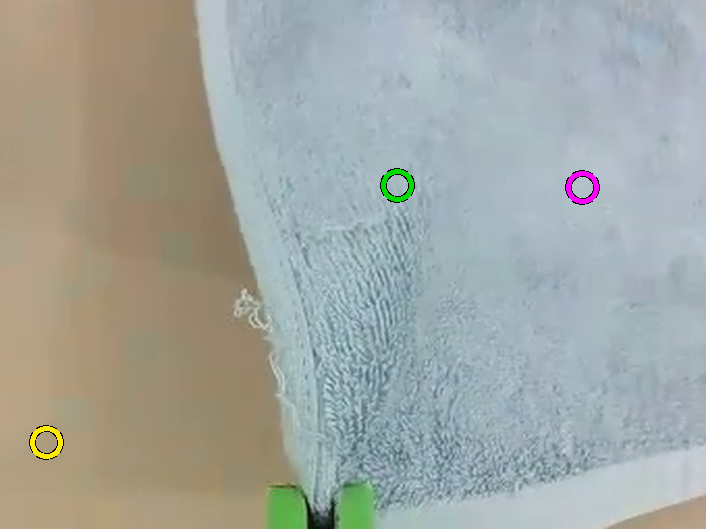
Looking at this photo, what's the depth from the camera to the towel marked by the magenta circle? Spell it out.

Twenty-four centimetres

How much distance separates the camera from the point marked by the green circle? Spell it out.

Twenty-three centimetres

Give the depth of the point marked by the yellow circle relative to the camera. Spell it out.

Twenty-five centimetres

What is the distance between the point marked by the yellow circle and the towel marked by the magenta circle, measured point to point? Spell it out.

Twenty-one centimetres

